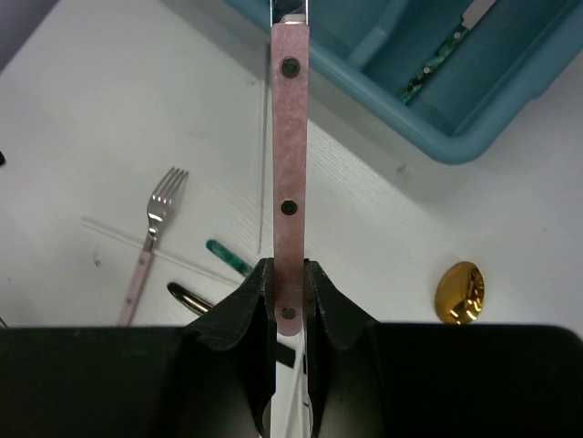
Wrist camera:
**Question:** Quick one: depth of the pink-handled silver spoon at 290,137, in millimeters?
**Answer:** Around 118 millimeters.

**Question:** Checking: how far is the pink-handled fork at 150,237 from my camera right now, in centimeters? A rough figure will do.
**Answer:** I'd say 40 centimeters.

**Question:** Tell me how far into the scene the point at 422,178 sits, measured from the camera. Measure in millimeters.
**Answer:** Its depth is about 360 millimeters.

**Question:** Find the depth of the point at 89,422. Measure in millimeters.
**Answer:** Roughly 29 millimeters from the viewpoint.

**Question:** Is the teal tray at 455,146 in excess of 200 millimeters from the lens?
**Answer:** yes

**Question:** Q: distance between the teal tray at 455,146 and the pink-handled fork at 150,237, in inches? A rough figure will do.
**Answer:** approx 13 inches

